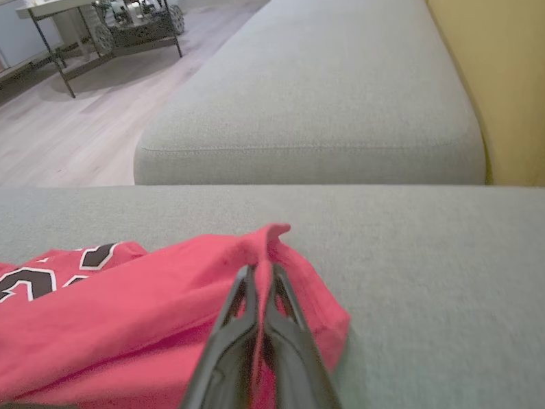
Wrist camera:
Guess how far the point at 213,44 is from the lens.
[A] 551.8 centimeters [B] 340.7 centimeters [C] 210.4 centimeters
[C]
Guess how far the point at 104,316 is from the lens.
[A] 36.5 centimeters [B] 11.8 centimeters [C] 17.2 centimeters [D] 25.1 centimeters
[C]
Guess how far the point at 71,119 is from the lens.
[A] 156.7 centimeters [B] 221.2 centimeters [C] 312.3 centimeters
[A]
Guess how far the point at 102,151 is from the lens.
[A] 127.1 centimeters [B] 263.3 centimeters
[A]
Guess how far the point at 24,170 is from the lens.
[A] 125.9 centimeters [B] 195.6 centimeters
[A]
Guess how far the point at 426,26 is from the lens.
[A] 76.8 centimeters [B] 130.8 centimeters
[A]
